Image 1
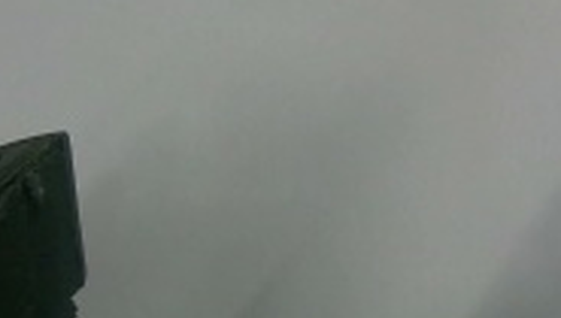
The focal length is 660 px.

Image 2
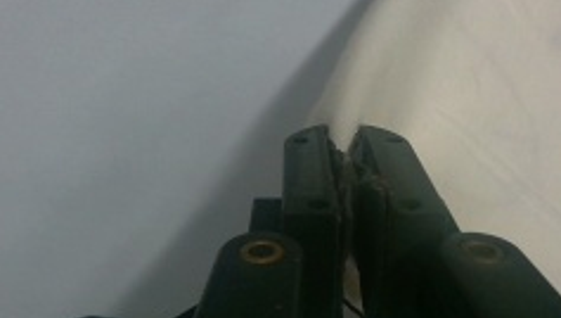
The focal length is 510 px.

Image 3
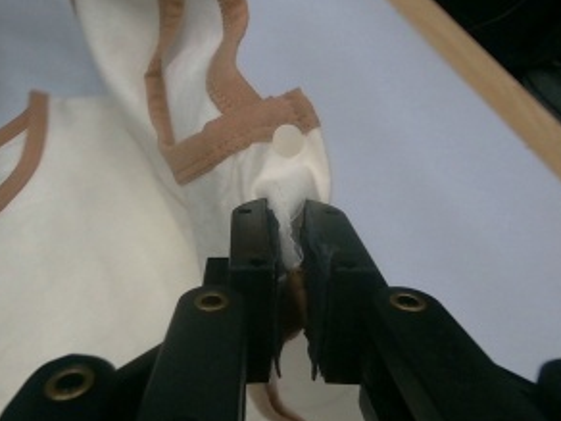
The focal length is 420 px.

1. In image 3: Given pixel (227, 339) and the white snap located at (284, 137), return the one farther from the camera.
The white snap located at (284, 137) is the farther one.
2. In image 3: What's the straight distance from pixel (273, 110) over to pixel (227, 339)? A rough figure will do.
That's roughly 74mm.
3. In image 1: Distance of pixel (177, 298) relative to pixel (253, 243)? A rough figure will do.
About 18mm, straight-line.
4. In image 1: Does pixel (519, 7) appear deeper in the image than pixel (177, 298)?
yes
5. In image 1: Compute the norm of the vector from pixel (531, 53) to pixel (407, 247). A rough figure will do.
Approximately 59mm.
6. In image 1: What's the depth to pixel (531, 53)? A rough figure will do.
Estimated at 152mm.
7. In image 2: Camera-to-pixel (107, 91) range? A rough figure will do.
Approximately 165mm.
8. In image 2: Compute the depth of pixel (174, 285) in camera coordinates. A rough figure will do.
Depth: 140mm.
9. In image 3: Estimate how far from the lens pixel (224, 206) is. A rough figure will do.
Around 125mm.
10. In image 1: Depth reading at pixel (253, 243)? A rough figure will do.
Roughly 134mm.
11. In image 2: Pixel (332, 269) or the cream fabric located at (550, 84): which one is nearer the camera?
That would be pixel (332, 269).
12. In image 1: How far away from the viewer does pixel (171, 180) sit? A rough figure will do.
Depth: 142mm.
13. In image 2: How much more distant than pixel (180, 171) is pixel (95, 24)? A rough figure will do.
The gap is 23mm.
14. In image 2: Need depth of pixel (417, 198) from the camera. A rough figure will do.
Roughly 82mm from the viewpoint.
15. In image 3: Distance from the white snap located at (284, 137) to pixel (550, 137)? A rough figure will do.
Estimated: 417mm.
